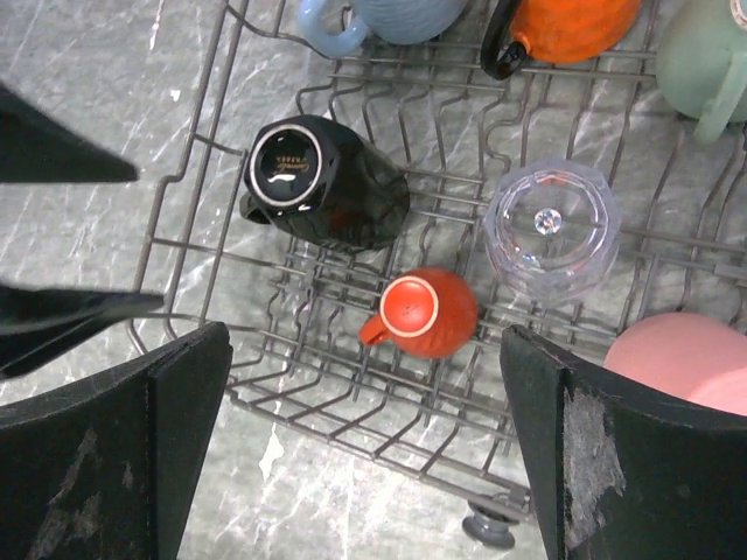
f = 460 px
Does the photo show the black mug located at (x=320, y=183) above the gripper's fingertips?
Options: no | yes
yes

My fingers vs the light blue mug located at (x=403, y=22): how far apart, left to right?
17 millimetres right.

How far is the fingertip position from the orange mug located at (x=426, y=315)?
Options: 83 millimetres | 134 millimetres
134 millimetres

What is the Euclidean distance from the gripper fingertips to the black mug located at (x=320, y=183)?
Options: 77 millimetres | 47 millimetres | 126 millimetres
126 millimetres

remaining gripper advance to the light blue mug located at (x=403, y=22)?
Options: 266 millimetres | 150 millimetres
266 millimetres

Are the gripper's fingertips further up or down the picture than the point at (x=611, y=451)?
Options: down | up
up

